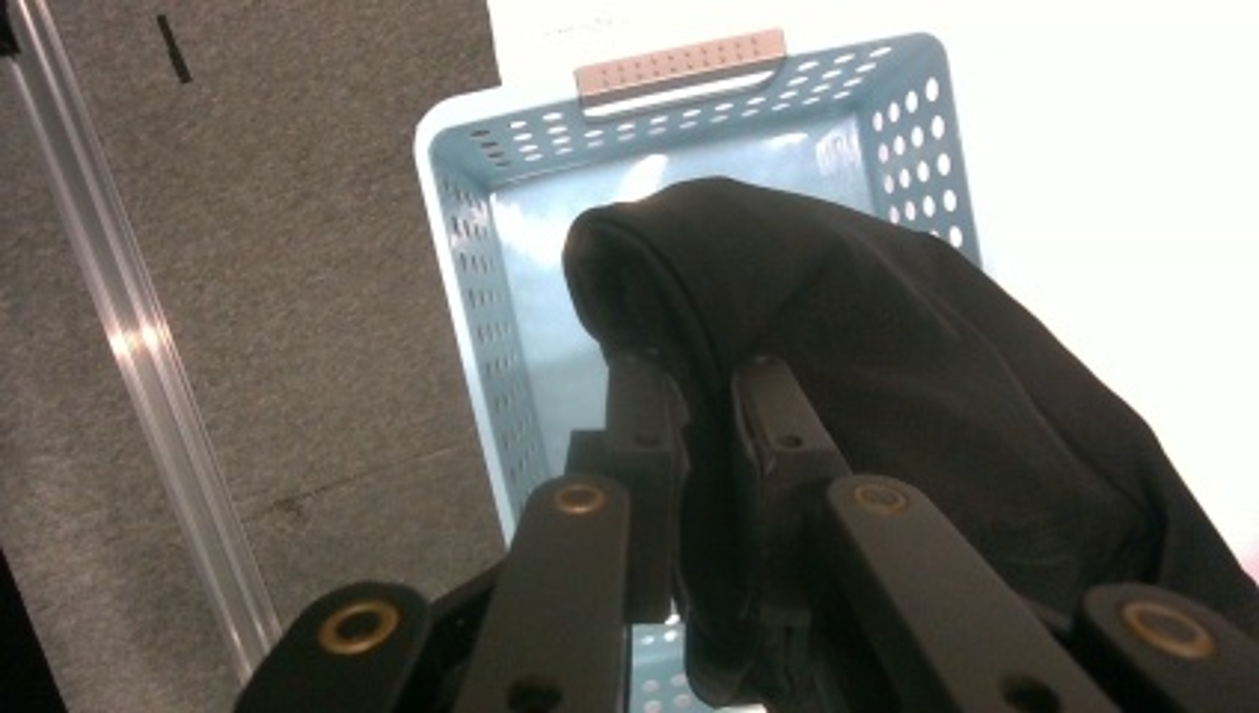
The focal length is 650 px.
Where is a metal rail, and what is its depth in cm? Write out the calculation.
Position in the image: (135, 325)
Endpoints: (111, 345), (167, 324)
Span in pixels = √((167 - 111)² + (345 - 324)²) = 60 px
Actual span ≈ 8.3 cm
Distance from the camera = focal length × actual span / span in pixels = 650 × 8.3 / 60 = 89.9 cm
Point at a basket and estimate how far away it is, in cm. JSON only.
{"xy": [491, 343], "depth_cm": 27.2}
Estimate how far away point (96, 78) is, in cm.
91.0
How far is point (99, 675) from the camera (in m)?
0.994
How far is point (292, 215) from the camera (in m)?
0.944
